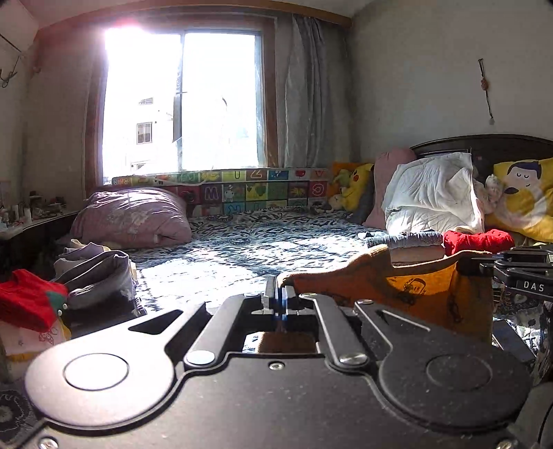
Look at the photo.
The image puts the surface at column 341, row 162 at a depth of 2.13 m.
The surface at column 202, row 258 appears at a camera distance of 1.09 m.
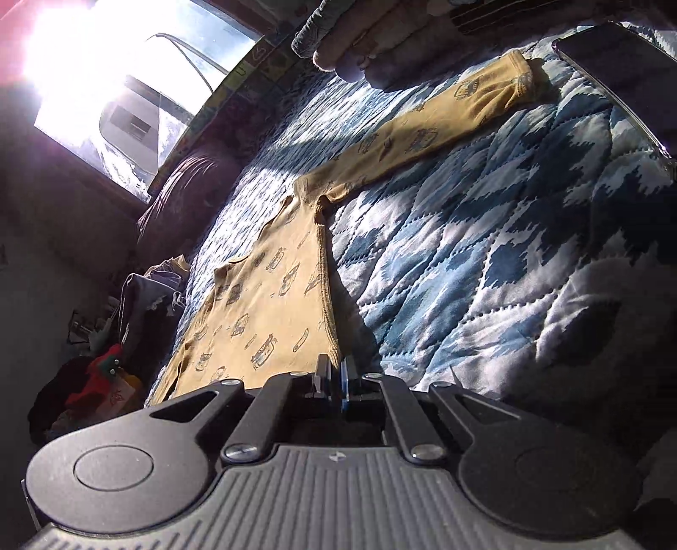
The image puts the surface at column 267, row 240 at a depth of 0.41 m.
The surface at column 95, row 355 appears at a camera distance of 1.32 m.
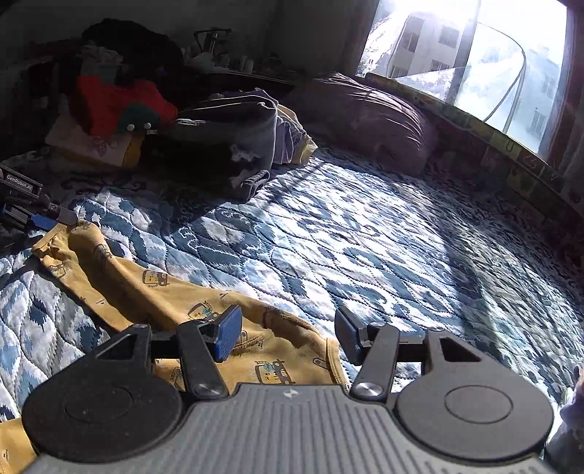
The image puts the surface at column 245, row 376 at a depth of 0.21 m.
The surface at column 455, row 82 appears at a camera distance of 1.13 m.
